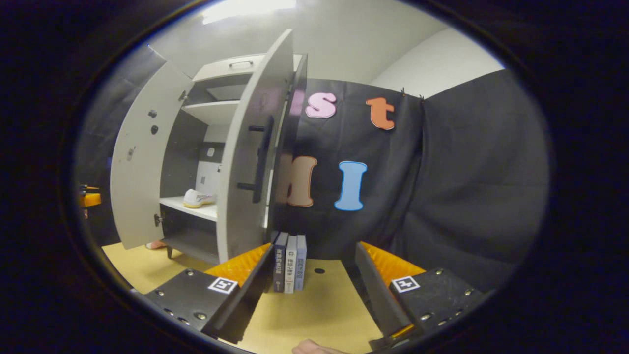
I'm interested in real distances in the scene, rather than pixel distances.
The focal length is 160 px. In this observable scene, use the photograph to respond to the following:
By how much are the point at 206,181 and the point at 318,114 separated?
2.573ft

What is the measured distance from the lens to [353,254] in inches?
35.58

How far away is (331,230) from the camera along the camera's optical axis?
2.950ft

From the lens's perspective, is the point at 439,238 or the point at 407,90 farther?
the point at 407,90

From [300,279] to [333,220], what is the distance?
45.9cm

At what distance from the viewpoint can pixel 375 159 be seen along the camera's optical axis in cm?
89.7

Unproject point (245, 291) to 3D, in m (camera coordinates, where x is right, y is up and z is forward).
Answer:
(-0.040, -0.072, 0.062)

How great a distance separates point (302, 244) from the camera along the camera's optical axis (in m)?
0.566

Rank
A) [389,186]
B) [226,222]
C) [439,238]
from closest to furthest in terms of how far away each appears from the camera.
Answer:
[226,222]
[439,238]
[389,186]

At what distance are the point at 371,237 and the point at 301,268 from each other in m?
0.565

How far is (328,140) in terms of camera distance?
904 mm

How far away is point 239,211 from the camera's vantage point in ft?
0.743

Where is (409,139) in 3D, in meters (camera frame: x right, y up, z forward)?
(0.606, 0.306, 0.860)

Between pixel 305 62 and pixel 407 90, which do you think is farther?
pixel 407 90

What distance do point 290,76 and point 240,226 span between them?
0.507 metres

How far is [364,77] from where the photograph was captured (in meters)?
1.826

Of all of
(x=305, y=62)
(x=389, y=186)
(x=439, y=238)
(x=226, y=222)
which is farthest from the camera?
(x=389, y=186)

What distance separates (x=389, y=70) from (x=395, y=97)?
1141 mm

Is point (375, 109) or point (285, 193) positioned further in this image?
point (375, 109)

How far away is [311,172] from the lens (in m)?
0.894

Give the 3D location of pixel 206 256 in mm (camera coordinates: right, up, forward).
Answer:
(-403, -318, 414)

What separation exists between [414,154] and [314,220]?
2.637 ft

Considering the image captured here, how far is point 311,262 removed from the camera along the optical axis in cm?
82.3
